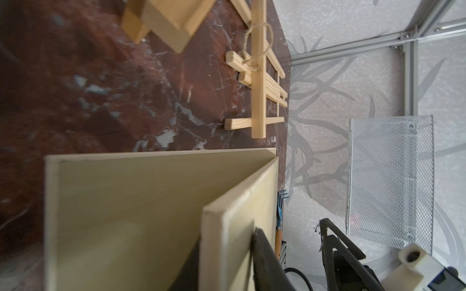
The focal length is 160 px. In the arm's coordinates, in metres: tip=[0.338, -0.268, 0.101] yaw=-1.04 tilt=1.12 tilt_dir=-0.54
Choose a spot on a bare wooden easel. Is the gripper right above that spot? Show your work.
Bare wooden easel: at (264, 87)
Spot straight below the gripper: (140, 207)
Offset right in the image ≈ 0.194 m
Offset up in the image ≈ 0.138 m
Image right, in the arm's axes = (cos(yaw), sin(yaw)) = (cos(-1.04), sin(-1.04)) = (0.506, -0.862)
Image up, in the arm's axes = (-sin(yaw), cos(yaw)) = (0.862, 0.506)
Move = offset right × image right + offset up × image up = 0.194 × (0.506, -0.862) + 0.138 × (0.862, 0.506) = (0.217, -0.097) m
New position = tip + move = (0.338, -0.268) + (0.217, -0.097) = (0.555, -0.365) m
Length of the move = √(0.217² + (-0.097)²) = 0.238 m
Lined up (within 0.02 m)? 0.238 ≥ 0.02, so no
